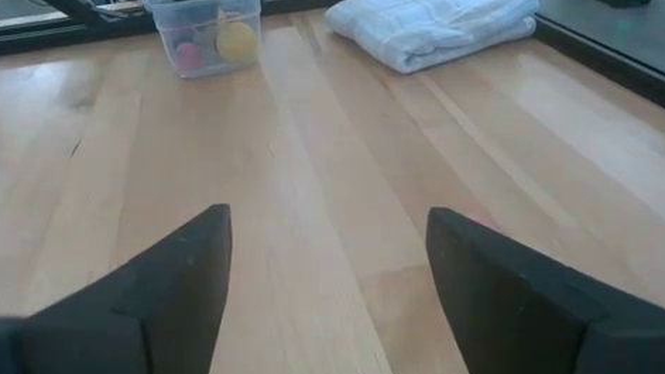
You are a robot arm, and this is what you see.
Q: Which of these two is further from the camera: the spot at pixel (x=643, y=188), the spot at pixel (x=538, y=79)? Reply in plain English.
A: My answer is the spot at pixel (x=538, y=79).
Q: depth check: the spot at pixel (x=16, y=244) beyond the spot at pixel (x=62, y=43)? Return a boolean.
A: False
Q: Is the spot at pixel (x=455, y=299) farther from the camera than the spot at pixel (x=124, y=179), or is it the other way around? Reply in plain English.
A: The spot at pixel (x=124, y=179) is further away.
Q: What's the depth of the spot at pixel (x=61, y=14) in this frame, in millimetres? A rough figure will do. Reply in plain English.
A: About 617 mm.
